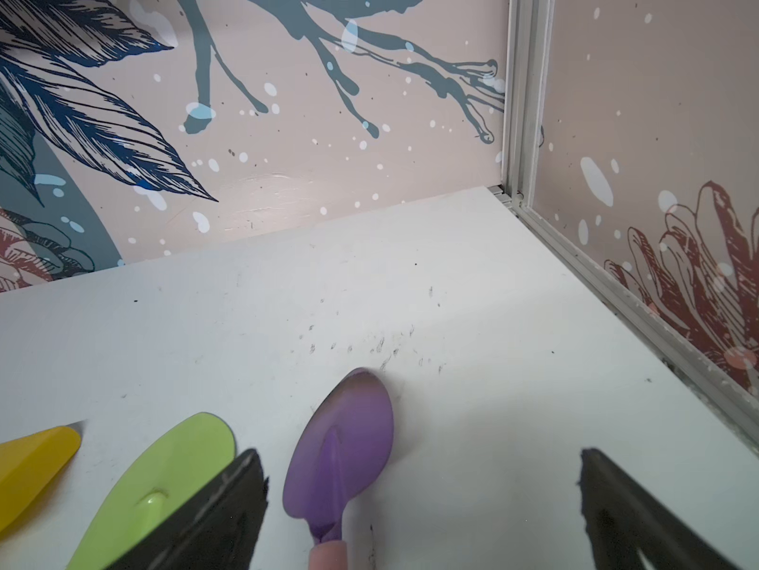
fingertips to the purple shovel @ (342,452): 0.10 meters
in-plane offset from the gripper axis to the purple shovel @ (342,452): left: 0.04 meters, down: 0.07 meters
